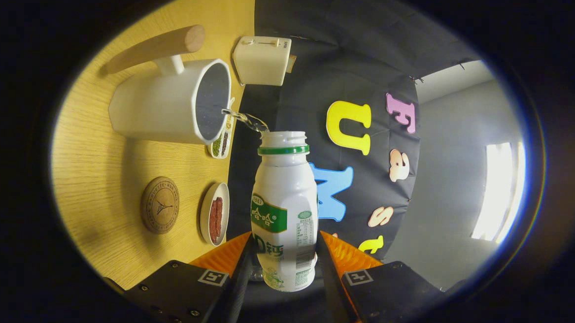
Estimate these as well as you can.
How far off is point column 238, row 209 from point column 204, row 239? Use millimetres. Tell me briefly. Approximately 457 mm.
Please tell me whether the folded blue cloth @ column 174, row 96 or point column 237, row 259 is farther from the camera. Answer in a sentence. I can't answer that: there isn't a folded blue cloth in the photo.
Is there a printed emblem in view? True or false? True.
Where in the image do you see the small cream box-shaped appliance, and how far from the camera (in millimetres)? column 262, row 60, 438 mm
